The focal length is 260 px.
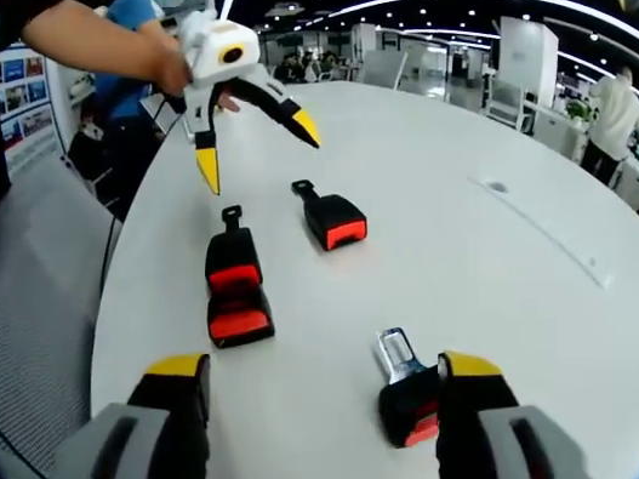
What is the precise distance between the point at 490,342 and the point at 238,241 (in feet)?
0.824

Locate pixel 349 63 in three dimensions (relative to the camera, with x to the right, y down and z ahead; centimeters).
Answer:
(74.3, -415.6, 499.4)

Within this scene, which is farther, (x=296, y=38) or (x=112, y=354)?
(x=296, y=38)

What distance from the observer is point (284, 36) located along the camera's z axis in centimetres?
477.6

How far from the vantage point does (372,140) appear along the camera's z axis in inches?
20.78

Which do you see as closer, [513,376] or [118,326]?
[513,376]

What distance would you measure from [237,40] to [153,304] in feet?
0.931

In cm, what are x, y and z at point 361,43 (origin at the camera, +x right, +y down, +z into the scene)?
(106.0, -475.1, 479.4)

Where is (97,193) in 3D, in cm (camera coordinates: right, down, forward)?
(-156.0, -33.4, 127.8)

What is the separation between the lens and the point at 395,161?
0.433m

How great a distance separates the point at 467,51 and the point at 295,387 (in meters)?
6.365

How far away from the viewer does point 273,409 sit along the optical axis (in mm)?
148

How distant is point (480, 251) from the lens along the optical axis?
0.251 meters

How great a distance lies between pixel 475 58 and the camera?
11.942 ft

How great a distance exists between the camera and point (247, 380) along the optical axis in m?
0.166

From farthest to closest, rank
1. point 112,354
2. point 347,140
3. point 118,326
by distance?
point 347,140 → point 118,326 → point 112,354

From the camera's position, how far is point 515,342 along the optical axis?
0.534ft

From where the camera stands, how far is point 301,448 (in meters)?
0.126

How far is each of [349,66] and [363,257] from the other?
245.82 inches

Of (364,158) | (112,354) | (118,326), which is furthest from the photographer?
(364,158)

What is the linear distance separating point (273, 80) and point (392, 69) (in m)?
1.404

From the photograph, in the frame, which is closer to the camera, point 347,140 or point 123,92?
point 347,140

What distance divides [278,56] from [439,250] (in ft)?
21.383
